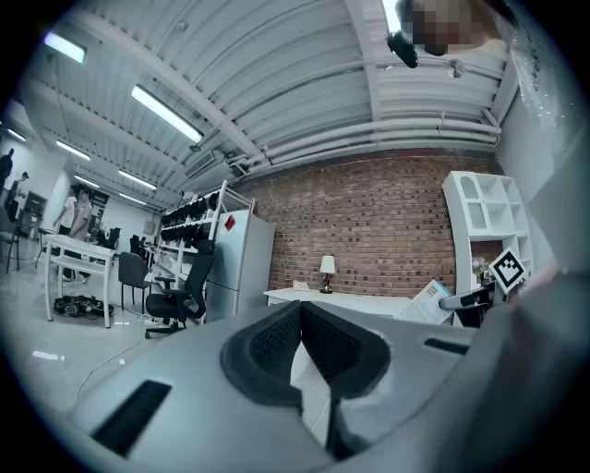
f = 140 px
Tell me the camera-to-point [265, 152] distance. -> about 180 cm
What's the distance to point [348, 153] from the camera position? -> about 170 cm
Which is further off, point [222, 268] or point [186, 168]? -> point [186, 168]
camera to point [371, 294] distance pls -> about 123 cm
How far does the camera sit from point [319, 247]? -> about 160 cm
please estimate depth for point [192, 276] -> about 130 cm
